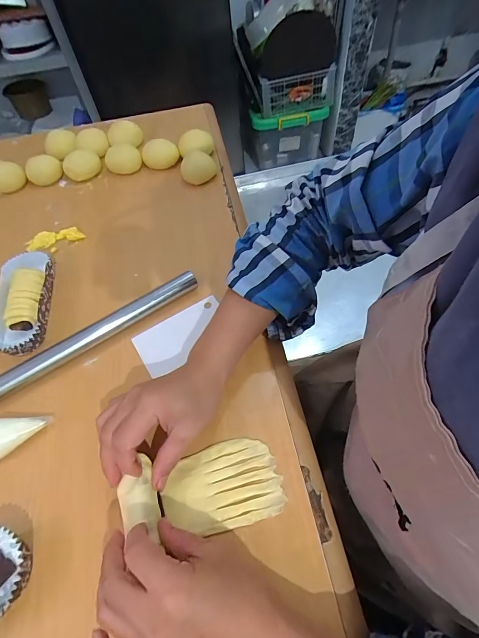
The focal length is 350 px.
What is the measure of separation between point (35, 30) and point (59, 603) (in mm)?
1910

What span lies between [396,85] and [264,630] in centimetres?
232.1

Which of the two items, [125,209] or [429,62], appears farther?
[429,62]

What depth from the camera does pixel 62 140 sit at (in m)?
0.62

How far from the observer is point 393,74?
71.88 inches

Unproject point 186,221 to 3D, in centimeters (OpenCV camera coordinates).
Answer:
(-8.3, -15.2, 53.9)

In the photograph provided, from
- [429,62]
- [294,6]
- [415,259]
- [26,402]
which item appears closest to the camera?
[415,259]

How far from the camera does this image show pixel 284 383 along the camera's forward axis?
1.192ft

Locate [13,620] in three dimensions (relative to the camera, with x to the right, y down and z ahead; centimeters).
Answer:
(-17.9, 23.9, 27.4)

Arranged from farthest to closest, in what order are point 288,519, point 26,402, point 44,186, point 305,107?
point 305,107
point 44,186
point 26,402
point 288,519

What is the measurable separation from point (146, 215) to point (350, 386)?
391mm

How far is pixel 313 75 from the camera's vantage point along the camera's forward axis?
1.49 m

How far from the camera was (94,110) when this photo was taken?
1.91 m

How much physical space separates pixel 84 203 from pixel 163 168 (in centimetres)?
14.4

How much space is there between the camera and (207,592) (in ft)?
0.72

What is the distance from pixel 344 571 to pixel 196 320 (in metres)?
0.28

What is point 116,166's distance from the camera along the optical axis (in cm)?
58.8

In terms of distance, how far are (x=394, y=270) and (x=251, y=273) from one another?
0.13 m

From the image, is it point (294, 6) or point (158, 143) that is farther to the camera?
point (294, 6)

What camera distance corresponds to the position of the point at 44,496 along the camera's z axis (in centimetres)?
32.3

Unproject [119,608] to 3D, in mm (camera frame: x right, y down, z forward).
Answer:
(-77, 185, 221)

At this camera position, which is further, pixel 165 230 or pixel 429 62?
pixel 429 62

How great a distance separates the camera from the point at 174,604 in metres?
0.21
